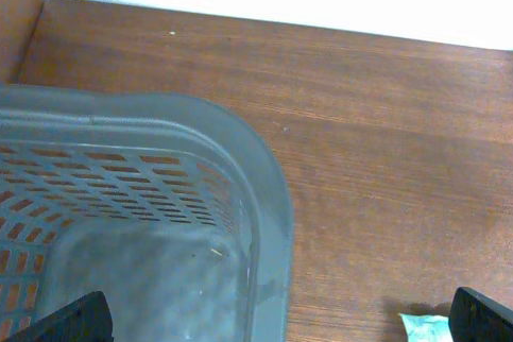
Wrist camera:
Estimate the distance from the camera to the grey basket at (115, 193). Approximately 0.311 meters.
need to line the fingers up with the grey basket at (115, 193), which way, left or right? Left.
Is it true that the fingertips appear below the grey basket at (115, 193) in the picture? Yes.
